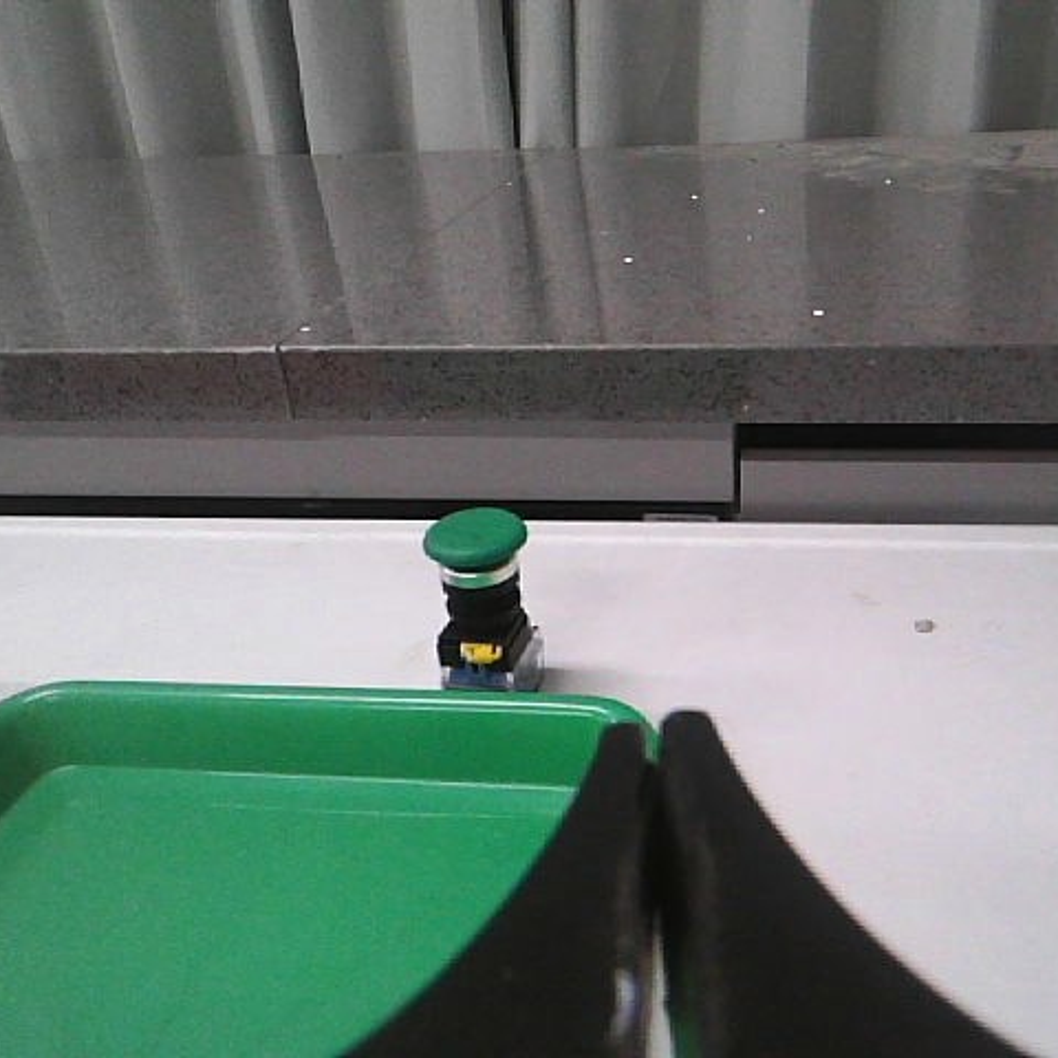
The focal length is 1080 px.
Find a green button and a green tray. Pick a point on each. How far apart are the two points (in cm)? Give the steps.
Green button: at (479, 538), depth ≈ 39.5 cm
Green tray: at (195, 869), depth ≈ 35.6 cm
Offset in the image plane ≈ 13.7 cm
Depth offset = 39.5 − 35.6 = 3.9 cm
Straight-line distance = √(offset in the image plane² + depth offset²) = √(13.7² + 3.9²) = 14.2 cm
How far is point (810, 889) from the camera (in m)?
0.079
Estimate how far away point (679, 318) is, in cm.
55.5
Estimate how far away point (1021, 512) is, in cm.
54.8
